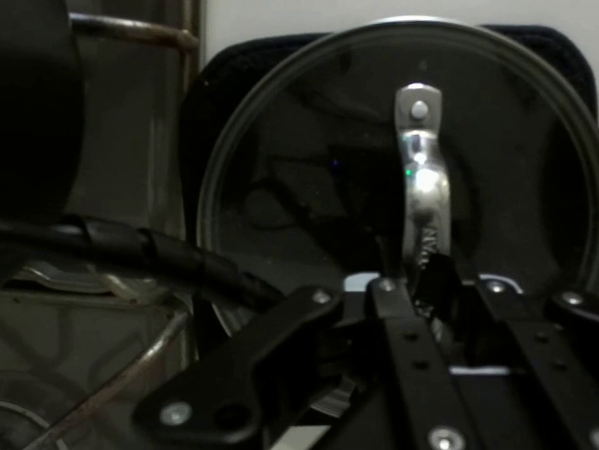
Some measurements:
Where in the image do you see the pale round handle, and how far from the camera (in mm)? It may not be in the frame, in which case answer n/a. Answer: n/a
